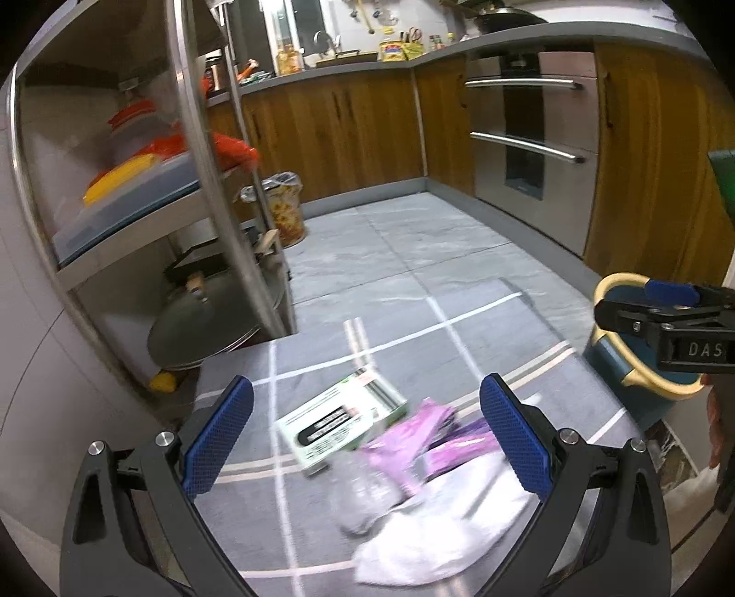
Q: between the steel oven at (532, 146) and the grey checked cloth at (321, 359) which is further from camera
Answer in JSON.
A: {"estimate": "steel oven"}
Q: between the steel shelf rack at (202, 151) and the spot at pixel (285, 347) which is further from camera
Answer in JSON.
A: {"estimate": "spot at pixel (285, 347)"}
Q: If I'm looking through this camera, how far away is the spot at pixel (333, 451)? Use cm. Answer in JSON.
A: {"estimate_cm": 24.5}
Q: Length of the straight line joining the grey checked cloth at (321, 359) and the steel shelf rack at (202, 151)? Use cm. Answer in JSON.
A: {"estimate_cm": 30.7}
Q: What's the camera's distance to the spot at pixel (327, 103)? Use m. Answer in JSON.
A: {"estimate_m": 1.130}
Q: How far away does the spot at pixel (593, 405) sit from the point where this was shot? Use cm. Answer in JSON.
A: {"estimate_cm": 22.7}
